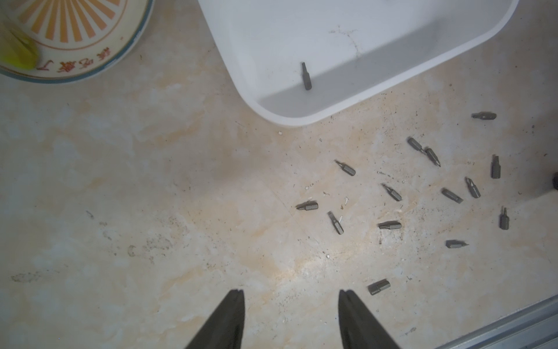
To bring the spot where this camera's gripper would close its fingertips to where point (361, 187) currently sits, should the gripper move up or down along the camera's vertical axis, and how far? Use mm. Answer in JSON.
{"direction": "up", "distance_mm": 43}

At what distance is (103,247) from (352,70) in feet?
1.05

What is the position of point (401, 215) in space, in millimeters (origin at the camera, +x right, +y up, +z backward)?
(137, -38, -226)

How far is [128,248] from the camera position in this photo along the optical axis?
0.21m

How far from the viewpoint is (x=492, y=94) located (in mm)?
220

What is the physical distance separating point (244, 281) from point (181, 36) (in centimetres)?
25.2

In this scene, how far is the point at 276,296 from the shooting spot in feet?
0.74

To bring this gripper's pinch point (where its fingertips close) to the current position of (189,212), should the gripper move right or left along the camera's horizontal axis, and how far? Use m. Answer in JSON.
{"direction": "left", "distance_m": 0.102}

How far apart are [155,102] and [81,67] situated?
0.210 ft

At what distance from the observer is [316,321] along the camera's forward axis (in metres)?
0.23

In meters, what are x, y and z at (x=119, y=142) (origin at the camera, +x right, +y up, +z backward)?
(-0.171, 0.037, -0.203)

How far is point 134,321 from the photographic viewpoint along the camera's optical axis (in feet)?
0.72

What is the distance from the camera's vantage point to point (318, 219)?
22.1cm

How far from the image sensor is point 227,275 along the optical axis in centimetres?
22.0

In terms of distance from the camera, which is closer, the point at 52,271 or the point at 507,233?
the point at 52,271

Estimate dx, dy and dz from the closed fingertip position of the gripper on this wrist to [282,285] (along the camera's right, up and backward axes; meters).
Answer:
(-0.001, -0.062, -0.129)

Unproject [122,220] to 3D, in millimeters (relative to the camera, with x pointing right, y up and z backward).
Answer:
(-173, -40, -210)

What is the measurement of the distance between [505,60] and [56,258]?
0.53 meters

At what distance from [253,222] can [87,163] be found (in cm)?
18.2

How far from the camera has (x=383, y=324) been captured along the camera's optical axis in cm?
23.5

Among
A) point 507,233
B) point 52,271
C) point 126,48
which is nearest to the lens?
point 126,48

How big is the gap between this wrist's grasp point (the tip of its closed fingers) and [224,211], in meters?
0.14

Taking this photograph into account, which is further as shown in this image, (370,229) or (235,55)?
(370,229)

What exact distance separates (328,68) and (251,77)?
81 mm

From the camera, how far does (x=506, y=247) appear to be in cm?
23.6

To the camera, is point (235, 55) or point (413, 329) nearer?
point (235, 55)

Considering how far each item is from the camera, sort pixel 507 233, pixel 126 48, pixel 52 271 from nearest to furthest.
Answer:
pixel 126 48 → pixel 52 271 → pixel 507 233
